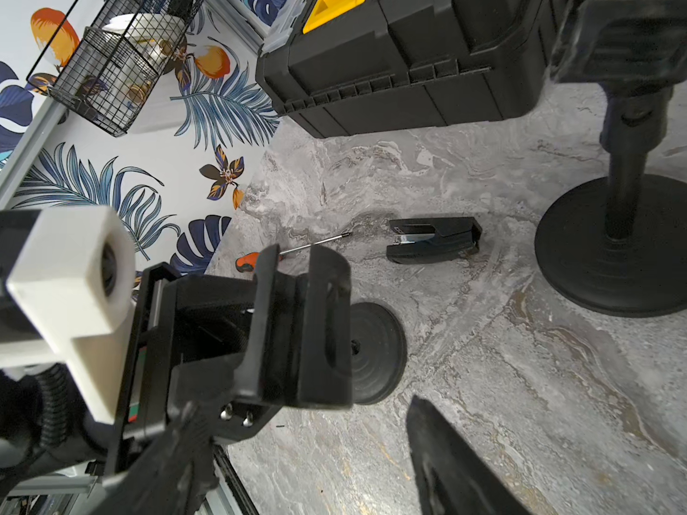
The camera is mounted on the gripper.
**Question:** Which way does the assembled microphone stand at pixel (632,245) travel if it's shoved inward, toward the photo's middle, left or right?
**Answer:** left

**Question:** Is the gripper's right side, from the camera's view, the side facing the black stapler?
**Answer:** yes

**Question:** From the camera's view, which side of the gripper, right or left, is opposite the side the black stapler is on?
**Answer:** left

